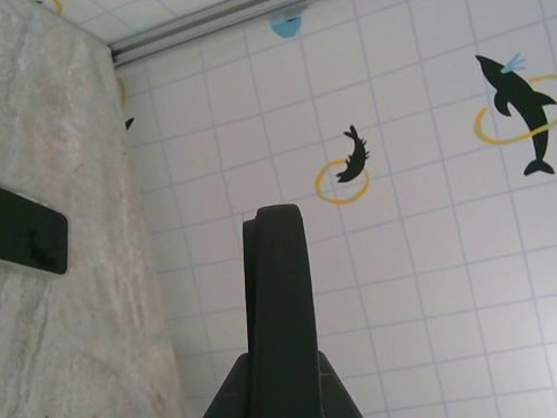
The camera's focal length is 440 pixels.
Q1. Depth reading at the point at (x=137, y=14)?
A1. 64.9 cm

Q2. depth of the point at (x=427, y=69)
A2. 63.5 cm

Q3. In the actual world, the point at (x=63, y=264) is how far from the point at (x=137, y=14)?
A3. 39.7 cm

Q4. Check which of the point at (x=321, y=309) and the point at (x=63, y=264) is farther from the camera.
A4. The point at (x=321, y=309)

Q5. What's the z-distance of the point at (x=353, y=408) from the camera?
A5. 6.7 cm

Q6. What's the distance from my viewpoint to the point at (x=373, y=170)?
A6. 65.4 cm

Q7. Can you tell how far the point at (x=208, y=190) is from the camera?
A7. 71.1 cm

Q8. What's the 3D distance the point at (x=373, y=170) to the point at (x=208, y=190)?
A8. 26.1 cm

